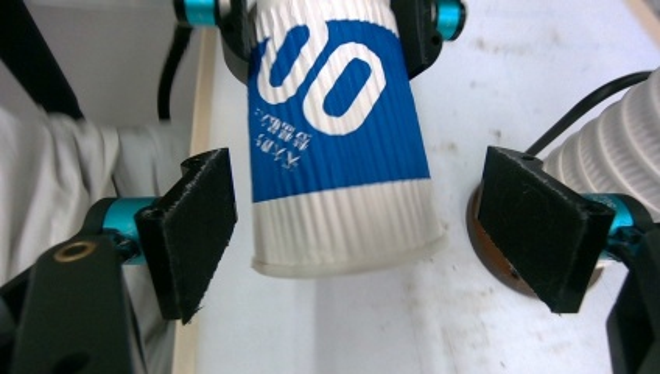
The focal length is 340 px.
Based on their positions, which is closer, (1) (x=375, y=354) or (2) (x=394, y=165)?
(2) (x=394, y=165)

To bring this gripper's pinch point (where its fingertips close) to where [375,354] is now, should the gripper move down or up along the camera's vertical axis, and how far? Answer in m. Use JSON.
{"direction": "down", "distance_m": 0.103}

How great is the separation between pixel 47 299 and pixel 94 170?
1.037ft

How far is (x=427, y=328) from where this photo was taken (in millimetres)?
230

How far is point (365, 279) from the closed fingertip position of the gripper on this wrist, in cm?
14.2

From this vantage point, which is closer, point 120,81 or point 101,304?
point 101,304

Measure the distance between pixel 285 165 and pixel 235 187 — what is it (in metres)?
0.171

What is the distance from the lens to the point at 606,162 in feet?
0.549

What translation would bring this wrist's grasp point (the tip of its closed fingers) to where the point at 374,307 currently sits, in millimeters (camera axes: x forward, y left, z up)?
(120, -22, -77)

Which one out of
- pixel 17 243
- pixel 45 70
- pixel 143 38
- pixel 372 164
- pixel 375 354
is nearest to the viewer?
pixel 372 164

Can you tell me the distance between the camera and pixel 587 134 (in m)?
0.184

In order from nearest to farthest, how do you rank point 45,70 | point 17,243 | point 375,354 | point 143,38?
point 375,354, point 17,243, point 45,70, point 143,38

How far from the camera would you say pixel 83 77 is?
1058 mm

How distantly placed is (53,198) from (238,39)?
25.5cm

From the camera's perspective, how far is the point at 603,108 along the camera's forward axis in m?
0.344

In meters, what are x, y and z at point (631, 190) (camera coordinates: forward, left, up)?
(0.159, -0.142, -0.002)

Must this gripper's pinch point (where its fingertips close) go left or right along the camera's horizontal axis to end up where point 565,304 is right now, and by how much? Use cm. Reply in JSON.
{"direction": "right", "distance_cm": 4.3}

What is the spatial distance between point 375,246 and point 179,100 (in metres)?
1.070

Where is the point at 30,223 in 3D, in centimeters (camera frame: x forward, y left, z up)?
(25.1, 22.4, -2.8)

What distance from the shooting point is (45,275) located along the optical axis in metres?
0.059

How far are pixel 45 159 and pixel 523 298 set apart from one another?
0.396 metres

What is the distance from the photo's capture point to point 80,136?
1.117 feet

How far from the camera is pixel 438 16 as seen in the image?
12.8cm

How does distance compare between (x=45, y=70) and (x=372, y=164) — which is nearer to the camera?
(x=372, y=164)

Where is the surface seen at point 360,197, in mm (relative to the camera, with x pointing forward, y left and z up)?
(99, -9, -3)

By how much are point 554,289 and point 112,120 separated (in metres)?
1.181

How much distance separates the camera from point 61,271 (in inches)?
2.35
